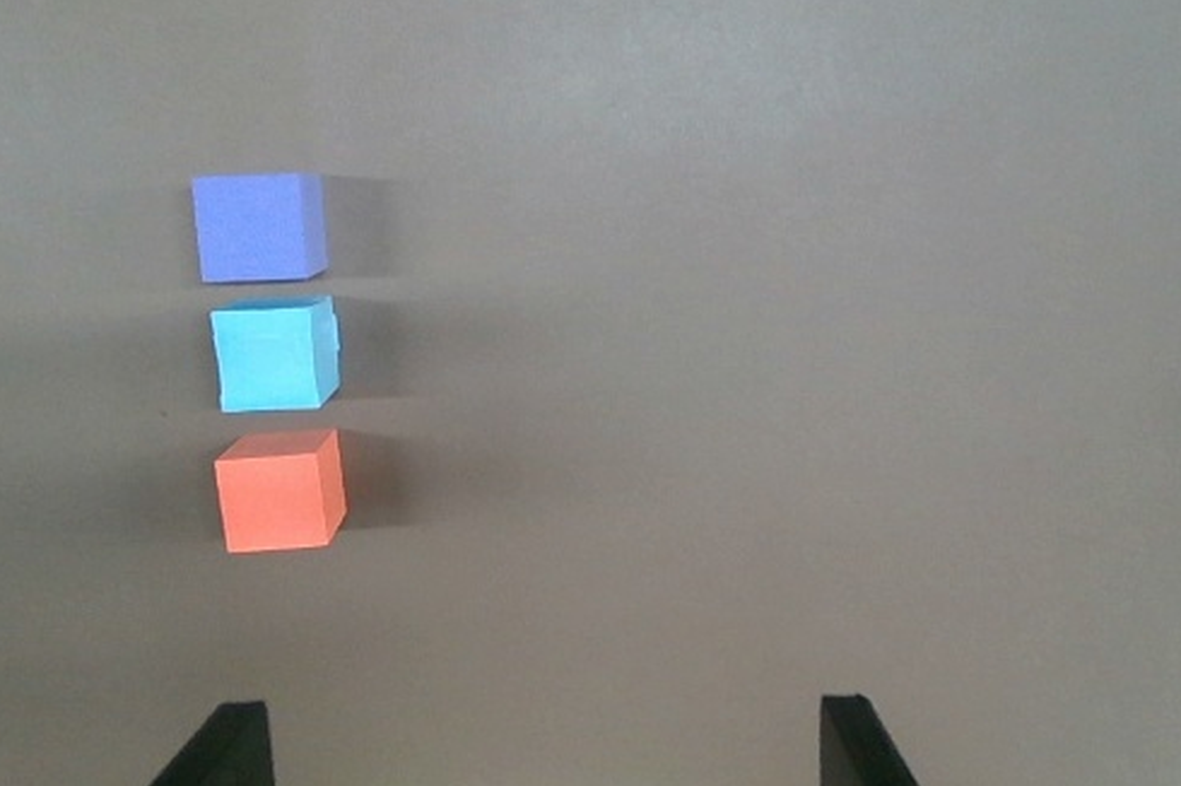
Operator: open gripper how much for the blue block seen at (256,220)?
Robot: The blue block seen at (256,220): about 7.1 cm.
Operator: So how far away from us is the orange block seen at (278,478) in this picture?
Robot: About 56.3 cm.
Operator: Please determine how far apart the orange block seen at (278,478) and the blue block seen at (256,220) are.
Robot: That's roughly 15.4 cm.
